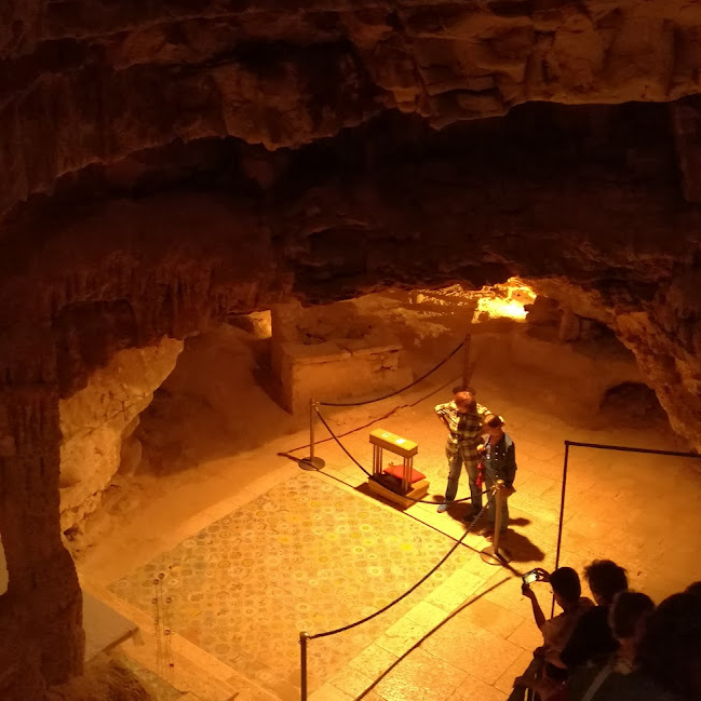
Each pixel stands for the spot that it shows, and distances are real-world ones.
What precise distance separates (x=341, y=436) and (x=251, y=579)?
9.89ft

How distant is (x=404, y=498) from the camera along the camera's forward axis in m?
9.39

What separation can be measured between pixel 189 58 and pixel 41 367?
81.7 inches

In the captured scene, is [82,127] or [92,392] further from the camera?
[92,392]

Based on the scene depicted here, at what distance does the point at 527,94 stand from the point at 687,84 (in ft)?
3.21

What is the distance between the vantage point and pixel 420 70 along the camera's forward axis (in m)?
5.21

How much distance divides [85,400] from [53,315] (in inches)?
105

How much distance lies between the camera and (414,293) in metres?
13.4

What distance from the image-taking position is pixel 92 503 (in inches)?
344

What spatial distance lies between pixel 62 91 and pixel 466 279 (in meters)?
3.53

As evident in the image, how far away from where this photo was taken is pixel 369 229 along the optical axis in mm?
6715

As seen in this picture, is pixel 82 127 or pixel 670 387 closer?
pixel 82 127

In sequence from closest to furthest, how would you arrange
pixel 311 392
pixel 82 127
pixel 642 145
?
pixel 82 127 → pixel 642 145 → pixel 311 392

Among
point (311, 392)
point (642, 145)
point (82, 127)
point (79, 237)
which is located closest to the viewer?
point (82, 127)

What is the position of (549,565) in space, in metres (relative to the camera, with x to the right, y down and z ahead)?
(2.00, 2.17, 8.58)

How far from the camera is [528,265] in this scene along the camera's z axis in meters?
6.78

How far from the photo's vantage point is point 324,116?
548 centimetres

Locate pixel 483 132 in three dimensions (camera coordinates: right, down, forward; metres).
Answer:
(1.14, -1.88, 7.33)

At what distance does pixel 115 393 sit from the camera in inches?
329

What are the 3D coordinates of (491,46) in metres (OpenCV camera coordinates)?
(0.85, -1.81, 5.09)

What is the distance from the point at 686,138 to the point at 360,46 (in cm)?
275

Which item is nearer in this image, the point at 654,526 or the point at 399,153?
the point at 399,153

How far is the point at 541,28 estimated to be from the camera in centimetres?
496
